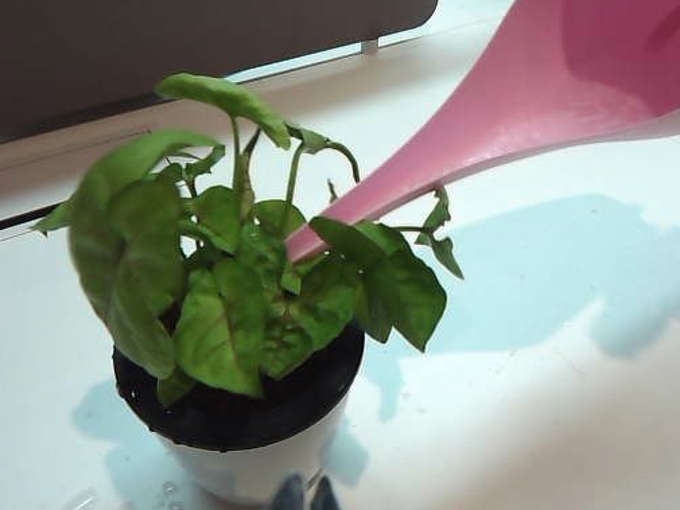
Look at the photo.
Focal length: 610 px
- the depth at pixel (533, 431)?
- 436 mm from the camera.
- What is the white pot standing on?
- A white surface
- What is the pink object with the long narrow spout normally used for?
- Watering plants
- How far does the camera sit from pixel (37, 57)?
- Pixel (37, 57) sits about 614 mm away.
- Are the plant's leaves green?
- Yes, the plant's leaves are green.
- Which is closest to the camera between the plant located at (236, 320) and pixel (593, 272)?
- That would be the plant located at (236, 320).
